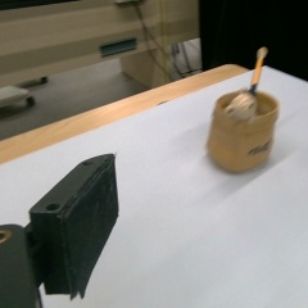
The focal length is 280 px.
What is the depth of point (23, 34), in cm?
119.1
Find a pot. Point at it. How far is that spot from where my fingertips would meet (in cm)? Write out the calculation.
Where the fingertips would meet: at (214, 172), depth ≈ 11.4 cm
Pot: at (241, 134), depth ≈ 31.0 cm
Ahead = object depth - fingertip depth = 31.0 - 11.4 = 19.6 cm
Right of the fingertips ≈ 4.8 cm
Down from the fingertips ≈ -3.0 cm
Total distance = √(ahead² + right² + down²) = √(19.6² + 4.8² + (-3.0)²) = 20.4 cm
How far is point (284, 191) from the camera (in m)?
0.321
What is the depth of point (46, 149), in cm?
38.9
